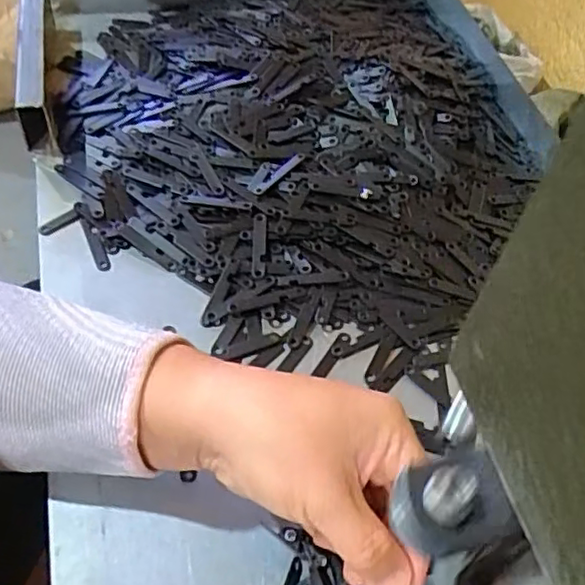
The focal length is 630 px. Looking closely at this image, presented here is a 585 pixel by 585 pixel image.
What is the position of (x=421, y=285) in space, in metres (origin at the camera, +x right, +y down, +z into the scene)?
(0.089, -0.005, 0.424)

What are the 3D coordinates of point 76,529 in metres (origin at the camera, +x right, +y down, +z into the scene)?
(-0.106, 0.118, 0.316)

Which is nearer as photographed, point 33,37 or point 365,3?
point 33,37

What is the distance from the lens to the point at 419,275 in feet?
1.399

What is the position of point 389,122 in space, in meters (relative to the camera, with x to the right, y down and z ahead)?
(0.079, -0.136, 0.500)

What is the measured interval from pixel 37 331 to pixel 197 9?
424 millimetres

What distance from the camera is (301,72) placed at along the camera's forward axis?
0.531 metres

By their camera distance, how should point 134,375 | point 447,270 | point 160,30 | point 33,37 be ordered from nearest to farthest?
point 134,375
point 447,270
point 33,37
point 160,30

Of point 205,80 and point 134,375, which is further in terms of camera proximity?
point 205,80

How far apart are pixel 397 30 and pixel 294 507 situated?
0.492 m

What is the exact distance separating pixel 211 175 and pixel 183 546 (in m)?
0.259

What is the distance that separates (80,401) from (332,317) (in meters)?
0.179

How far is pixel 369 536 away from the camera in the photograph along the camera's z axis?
9.65 inches

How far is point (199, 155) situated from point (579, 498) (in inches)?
16.83

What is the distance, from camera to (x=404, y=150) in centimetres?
48.1

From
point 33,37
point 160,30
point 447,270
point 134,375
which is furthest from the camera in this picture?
point 160,30

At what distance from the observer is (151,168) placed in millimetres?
468

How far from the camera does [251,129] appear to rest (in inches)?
19.06

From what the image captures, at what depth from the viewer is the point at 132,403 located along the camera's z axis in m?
0.266

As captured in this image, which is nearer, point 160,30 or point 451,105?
point 451,105

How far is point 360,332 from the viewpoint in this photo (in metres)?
0.403

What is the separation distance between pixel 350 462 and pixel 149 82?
0.396 meters

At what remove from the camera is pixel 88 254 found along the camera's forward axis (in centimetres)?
42.5
